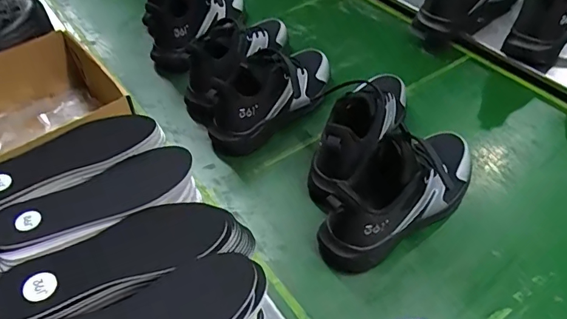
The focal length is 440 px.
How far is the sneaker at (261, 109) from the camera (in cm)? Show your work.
Edge pixels: (209, 136), (324, 54)
Real span across the line of sight ≈ 22.1 cm
Span in pixels = √((324 − 209)² + (136 − 54)²) = 141 px
Distance from the camera = focal length × real span / span in pixels = 440 × 22.1 / 141 = 69.0 cm
